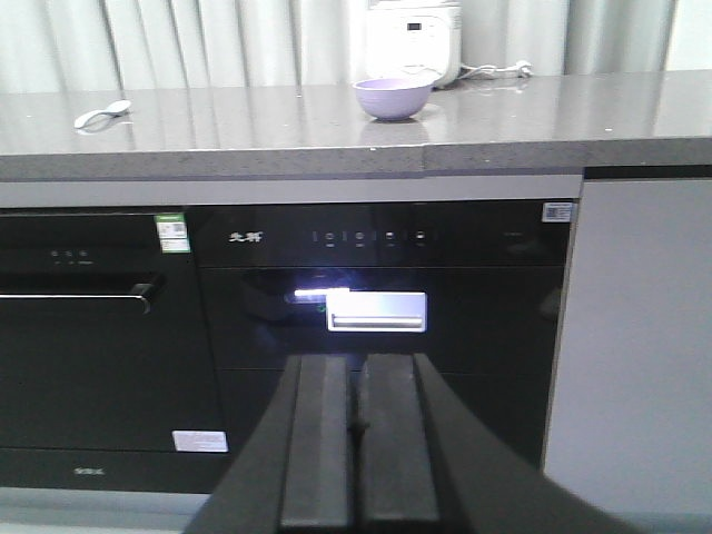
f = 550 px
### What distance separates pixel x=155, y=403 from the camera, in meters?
approximately 1.04 meters

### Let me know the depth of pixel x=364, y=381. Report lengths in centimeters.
approximately 10 centimeters

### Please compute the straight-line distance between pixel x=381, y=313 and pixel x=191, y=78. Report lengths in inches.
approximately 34 inches

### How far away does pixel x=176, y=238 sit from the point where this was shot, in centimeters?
approximately 88 centimeters

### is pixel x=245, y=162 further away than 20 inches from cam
yes

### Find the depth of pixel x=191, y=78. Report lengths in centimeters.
approximately 142 centimeters

